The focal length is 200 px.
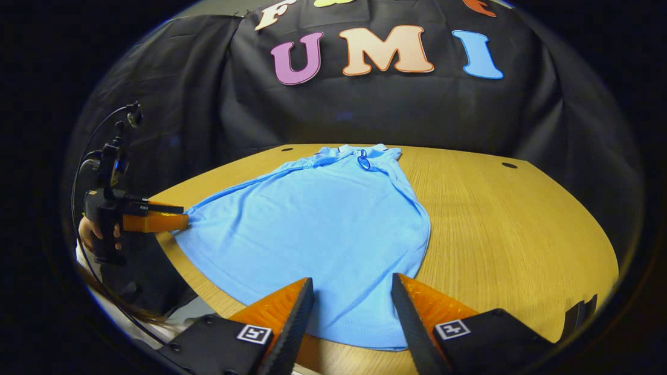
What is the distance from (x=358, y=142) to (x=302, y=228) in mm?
627

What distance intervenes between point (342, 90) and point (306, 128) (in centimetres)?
26.7

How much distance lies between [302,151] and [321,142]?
0.154 metres

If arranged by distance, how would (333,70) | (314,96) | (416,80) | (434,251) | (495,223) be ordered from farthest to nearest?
(314,96), (333,70), (416,80), (495,223), (434,251)

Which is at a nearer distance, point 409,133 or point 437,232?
point 437,232

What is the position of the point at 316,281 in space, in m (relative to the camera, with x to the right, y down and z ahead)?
(-0.018, 0.101, 0.164)

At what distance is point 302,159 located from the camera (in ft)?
1.752

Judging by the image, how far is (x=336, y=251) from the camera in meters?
0.205

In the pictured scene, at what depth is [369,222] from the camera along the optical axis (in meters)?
0.252

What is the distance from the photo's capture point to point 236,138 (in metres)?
0.994

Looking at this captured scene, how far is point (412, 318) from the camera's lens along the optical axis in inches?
3.01

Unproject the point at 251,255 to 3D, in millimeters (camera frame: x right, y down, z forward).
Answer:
(-101, 90, 206)

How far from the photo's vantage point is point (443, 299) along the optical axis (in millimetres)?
86

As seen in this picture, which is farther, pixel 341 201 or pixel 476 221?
pixel 341 201

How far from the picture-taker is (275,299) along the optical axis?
0.339 feet

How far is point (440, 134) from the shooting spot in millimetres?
630

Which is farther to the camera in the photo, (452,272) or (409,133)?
(409,133)

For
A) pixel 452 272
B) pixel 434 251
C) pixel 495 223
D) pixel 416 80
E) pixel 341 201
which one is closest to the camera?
pixel 452 272

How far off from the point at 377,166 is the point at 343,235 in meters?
0.249

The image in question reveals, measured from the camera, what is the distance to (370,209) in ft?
0.930

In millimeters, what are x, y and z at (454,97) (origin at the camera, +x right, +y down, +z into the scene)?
(432, -390, 537)

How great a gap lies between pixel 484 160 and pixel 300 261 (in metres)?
0.632

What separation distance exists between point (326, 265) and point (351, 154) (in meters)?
0.439
